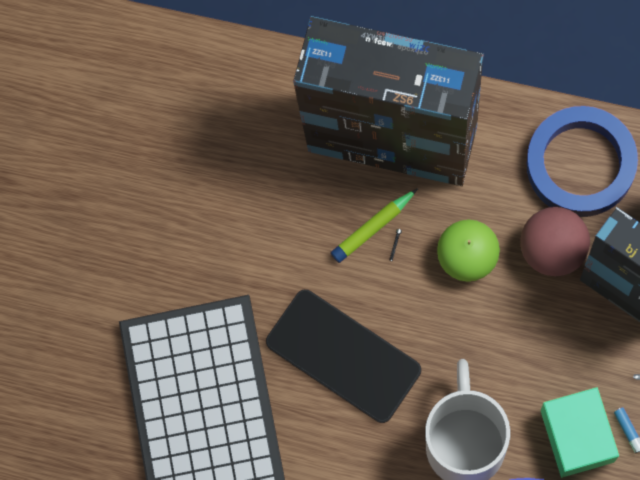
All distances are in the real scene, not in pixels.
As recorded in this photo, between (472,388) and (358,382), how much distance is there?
4.33 inches

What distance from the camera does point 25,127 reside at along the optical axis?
1.875 m

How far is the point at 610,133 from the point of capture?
1816 millimetres

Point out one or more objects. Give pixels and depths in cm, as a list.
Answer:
- block (579,432): 171.9 cm

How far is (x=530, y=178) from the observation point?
182.0cm

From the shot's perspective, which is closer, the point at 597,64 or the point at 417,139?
the point at 417,139

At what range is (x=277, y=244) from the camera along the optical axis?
183.1cm

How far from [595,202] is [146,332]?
1.490ft

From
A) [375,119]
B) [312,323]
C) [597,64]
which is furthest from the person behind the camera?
[597,64]

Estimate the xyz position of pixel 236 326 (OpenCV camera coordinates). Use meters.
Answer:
(-0.081, 0.084, 1.795)

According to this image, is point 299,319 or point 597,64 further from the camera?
point 597,64

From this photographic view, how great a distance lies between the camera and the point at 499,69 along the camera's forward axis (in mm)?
2595

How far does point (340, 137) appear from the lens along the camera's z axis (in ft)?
5.821

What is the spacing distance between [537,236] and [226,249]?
1.013 ft

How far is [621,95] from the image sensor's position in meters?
2.575

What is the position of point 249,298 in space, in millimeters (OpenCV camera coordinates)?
(-69, 57, 1806)

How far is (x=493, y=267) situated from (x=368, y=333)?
5.38 inches

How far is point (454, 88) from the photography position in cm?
163.1
